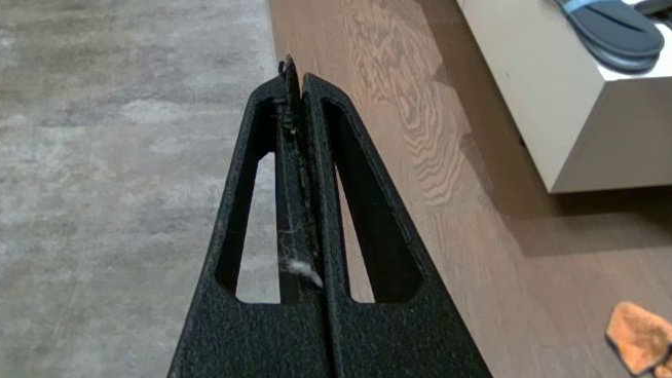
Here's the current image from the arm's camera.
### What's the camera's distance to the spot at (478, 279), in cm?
134.0 centimetres.

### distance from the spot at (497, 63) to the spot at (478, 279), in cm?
48.5 centimetres.

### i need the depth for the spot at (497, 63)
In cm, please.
150.7 centimetres.

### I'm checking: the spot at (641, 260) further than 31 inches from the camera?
Yes.

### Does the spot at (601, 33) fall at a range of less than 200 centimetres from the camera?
Yes.

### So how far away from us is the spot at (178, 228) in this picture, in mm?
1338 millimetres.

